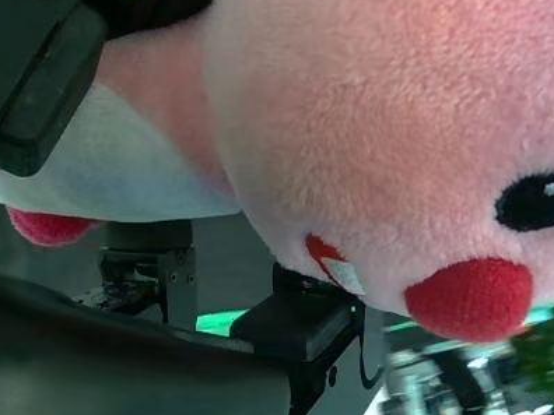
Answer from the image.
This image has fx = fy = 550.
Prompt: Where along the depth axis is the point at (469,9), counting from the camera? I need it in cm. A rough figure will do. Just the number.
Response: 7

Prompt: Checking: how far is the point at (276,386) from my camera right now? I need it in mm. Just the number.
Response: 81

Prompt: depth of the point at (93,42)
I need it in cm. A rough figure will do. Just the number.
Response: 7

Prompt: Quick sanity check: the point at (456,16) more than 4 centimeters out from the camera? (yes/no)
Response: yes

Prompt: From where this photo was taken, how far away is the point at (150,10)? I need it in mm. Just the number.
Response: 81

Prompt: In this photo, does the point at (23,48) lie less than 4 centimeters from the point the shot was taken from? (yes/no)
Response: no

